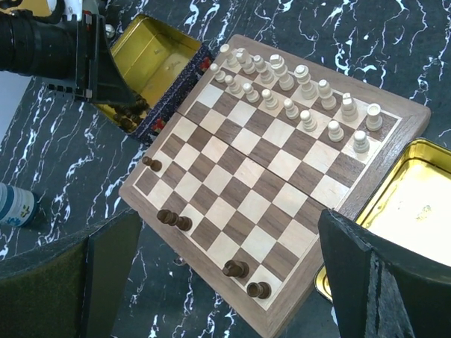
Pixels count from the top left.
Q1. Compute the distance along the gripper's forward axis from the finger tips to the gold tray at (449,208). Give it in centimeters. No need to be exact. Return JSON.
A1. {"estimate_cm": 9}

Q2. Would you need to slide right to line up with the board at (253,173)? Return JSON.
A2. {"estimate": true}

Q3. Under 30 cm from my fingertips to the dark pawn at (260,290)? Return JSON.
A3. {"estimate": true}

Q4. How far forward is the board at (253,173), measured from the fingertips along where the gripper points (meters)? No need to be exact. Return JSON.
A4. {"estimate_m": 0.17}

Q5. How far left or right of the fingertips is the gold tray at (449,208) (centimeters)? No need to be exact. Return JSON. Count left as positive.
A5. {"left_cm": -21}

